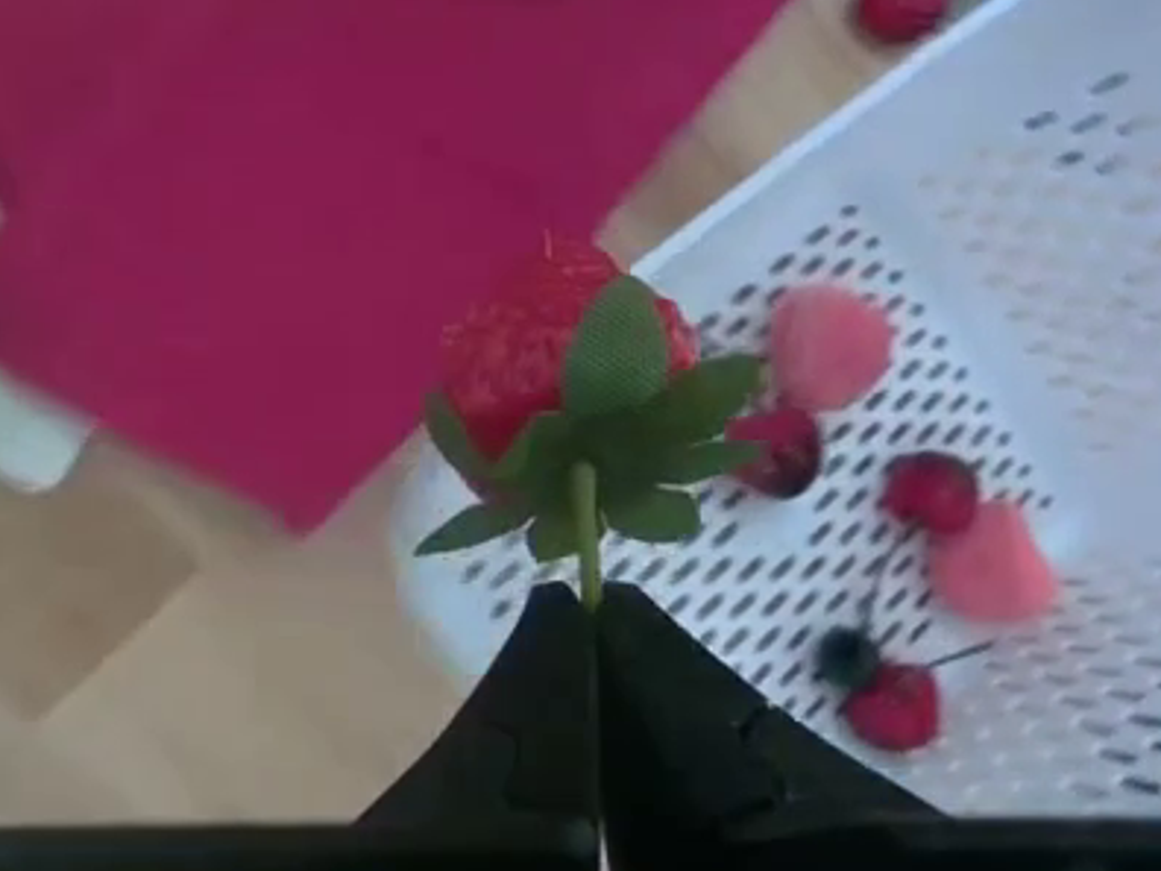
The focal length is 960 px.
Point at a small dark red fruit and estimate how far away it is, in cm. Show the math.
Position in the image: (787, 432)
Opposite edges: (775, 409), (775, 497)
Size in the image = 497 - 409 = 88 px
Physical size ≈ 2.2 cm
Depth = focal length · physical size / size in the image = 960 · 2.2 / 88 = 24.0 cm
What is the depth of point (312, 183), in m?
0.214
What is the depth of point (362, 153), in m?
0.217
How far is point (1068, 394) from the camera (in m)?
0.254
